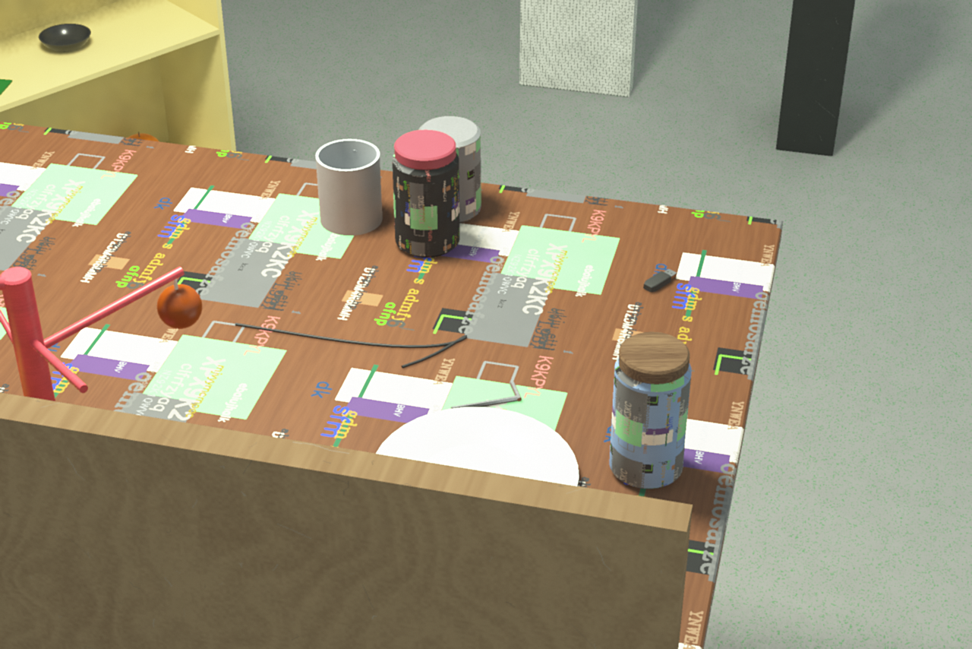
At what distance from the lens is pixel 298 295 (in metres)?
1.83

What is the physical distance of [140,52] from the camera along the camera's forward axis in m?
2.83

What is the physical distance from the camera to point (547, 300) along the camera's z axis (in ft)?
5.98

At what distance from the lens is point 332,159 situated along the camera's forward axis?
6.386 feet

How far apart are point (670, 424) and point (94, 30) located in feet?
5.74

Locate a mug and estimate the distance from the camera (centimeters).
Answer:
[349,187], 189.4 centimeters

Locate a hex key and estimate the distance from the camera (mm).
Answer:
(494,401), 1667 mm

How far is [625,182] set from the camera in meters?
3.74

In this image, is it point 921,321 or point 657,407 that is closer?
point 657,407

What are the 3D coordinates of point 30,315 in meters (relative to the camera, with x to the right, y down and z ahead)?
(-0.402, -0.008, 1.443)

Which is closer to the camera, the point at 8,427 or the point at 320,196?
the point at 8,427

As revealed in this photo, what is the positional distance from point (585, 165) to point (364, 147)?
1.90m

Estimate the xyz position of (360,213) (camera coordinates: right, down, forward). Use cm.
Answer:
(-14.7, -13.0, 191.8)

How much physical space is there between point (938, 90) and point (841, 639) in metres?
1.96

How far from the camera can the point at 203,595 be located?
895 mm

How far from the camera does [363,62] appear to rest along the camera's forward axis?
13.881 ft

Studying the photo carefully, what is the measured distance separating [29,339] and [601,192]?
236.0 centimetres

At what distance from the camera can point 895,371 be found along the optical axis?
124.00 inches

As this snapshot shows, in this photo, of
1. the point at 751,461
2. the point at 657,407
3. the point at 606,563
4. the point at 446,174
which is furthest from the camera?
the point at 751,461
